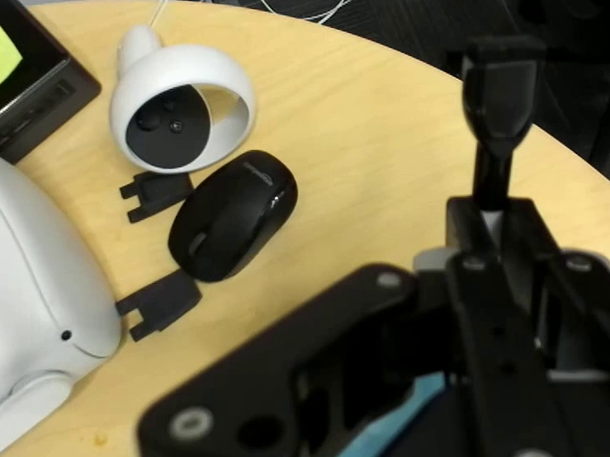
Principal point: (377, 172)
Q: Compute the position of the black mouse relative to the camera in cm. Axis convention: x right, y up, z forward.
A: (-9.2, -2.8, 38.7)
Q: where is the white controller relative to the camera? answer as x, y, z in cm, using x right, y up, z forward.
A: (-13.5, 4.4, 42.2)
